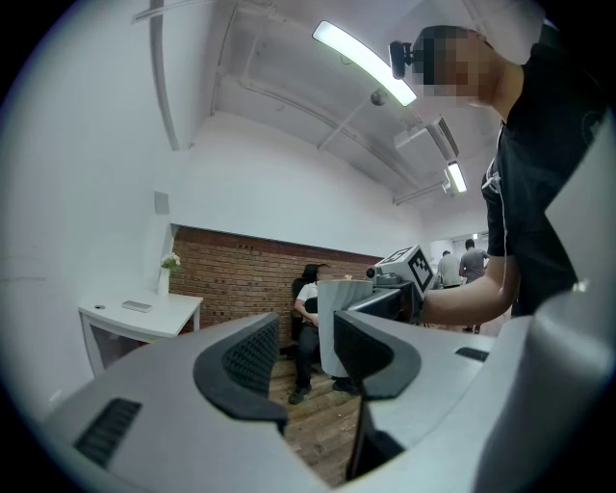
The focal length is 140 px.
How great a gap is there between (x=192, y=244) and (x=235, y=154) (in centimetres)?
113.4

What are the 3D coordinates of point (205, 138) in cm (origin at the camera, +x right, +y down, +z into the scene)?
(-121.2, -127.9, 127.7)

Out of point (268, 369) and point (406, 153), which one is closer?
point (268, 369)

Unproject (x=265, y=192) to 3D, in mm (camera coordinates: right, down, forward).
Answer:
(-494, -624, 1596)

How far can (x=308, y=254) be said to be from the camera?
6.338 ft

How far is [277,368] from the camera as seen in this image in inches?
49.40

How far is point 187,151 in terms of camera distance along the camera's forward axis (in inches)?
44.71

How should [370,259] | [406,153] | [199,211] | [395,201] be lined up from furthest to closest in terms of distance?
[395,201], [370,259], [406,153], [199,211]

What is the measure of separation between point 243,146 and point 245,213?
891 mm

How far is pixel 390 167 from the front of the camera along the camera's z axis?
2.355 m

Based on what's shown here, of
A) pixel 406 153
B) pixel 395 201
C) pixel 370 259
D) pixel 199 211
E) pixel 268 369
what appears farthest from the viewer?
pixel 395 201

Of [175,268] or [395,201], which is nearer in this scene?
[175,268]

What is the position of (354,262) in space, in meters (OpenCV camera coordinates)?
(0.776, 0.276, 2.329)

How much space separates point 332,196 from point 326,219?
0.394 m

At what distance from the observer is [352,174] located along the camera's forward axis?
7.994ft

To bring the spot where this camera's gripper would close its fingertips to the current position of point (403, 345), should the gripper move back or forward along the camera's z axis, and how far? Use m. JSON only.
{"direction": "back", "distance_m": 0.061}

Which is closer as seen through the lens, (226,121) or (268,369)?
(268,369)

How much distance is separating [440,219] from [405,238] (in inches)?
71.36

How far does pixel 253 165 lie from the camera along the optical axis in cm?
156.0

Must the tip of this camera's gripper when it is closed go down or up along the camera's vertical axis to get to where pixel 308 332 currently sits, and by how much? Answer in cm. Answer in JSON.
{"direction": "down", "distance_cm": 70.7}

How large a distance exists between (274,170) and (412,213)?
391.8 centimetres

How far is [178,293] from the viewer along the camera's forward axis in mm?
1141

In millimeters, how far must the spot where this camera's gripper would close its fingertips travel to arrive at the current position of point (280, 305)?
1705

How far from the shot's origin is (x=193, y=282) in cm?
123.7

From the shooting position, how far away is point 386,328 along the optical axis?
6.5 centimetres

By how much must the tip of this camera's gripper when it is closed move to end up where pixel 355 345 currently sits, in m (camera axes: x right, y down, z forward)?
(0.020, 0.006, -0.036)

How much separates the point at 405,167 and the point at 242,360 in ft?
12.018
